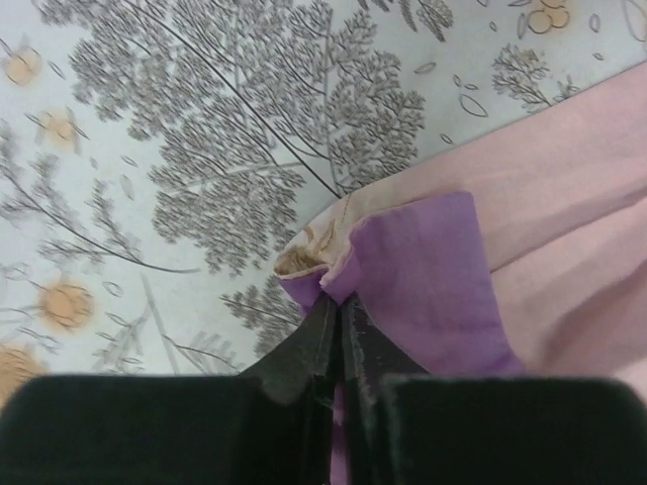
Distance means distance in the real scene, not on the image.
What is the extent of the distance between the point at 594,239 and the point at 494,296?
0.126ft

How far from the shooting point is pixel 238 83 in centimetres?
16.1

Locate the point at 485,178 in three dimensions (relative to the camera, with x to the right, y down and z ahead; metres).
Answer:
(0.056, -0.022, 0.148)

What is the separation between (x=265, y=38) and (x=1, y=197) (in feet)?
0.39

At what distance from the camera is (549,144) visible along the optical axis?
14.4cm

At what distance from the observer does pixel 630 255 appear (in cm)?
14.1

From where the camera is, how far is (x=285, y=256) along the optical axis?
0.16 m

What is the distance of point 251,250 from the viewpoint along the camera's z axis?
161mm

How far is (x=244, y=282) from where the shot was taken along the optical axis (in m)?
0.16

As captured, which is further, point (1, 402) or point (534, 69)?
point (1, 402)

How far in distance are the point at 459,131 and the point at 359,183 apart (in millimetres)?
39

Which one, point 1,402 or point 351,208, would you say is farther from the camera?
point 1,402

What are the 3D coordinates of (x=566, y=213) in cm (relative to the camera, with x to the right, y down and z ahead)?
(8.2, -1.0, 14.4)

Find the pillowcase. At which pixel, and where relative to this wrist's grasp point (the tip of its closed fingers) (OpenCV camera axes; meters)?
(617, 202), offset (0.093, -0.033, -0.007)

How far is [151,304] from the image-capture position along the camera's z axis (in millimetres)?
167

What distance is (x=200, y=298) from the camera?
0.16m

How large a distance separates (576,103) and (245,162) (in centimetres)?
11.6
